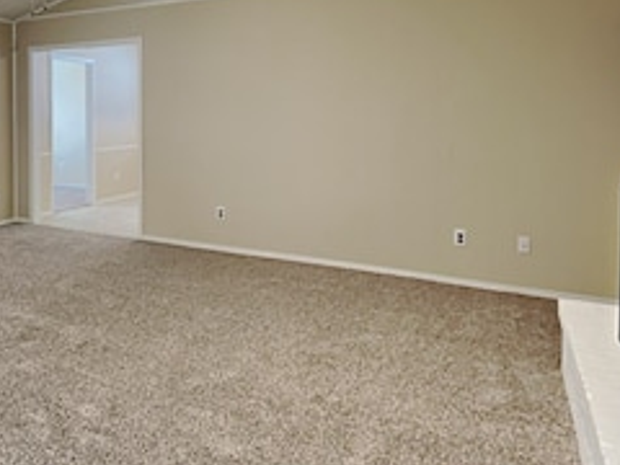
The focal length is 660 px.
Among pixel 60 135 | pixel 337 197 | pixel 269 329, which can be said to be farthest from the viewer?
pixel 60 135

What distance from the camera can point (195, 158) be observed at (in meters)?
6.07

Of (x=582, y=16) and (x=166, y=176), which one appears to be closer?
(x=582, y=16)

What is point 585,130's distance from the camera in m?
4.96

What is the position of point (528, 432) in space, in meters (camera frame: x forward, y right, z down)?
(3.16, 0.81, 0.76)

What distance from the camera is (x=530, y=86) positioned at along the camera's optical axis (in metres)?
5.01

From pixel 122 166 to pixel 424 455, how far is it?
7.01m

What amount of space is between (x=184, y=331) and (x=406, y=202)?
7.23ft

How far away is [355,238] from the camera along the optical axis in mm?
5642

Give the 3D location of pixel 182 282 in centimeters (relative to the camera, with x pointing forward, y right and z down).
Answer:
(503, -100, 36)

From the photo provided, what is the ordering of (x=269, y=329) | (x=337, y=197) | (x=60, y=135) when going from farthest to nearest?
(x=60, y=135)
(x=337, y=197)
(x=269, y=329)

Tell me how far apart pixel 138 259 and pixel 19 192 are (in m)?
2.36

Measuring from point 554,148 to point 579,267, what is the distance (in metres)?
0.81

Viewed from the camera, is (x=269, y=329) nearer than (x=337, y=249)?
Yes

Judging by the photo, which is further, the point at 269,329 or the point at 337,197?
the point at 337,197

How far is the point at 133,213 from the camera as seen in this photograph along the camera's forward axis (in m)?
7.87

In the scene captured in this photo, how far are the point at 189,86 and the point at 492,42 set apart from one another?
2.54m

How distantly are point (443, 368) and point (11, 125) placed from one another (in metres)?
5.33

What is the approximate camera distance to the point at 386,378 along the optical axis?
3600mm

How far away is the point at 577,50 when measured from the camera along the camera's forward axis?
16.0 feet

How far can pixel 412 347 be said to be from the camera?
4.05 meters

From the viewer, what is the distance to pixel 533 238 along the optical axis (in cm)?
521

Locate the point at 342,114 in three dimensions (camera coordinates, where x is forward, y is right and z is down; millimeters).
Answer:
(5477, 215, -977)
